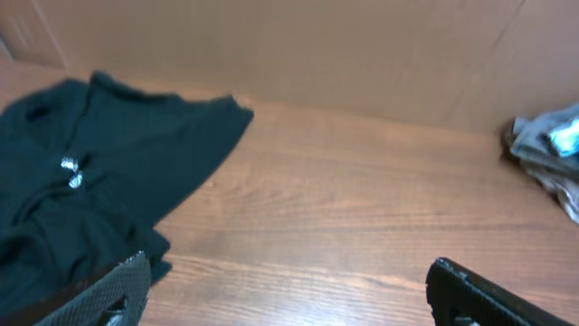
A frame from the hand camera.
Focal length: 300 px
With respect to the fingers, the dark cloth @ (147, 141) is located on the left.
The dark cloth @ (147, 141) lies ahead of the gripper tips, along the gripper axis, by 341 millimetres.
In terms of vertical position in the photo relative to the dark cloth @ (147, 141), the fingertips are further down.
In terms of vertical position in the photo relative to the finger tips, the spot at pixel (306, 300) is further down.
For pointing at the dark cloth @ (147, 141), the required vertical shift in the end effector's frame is down.
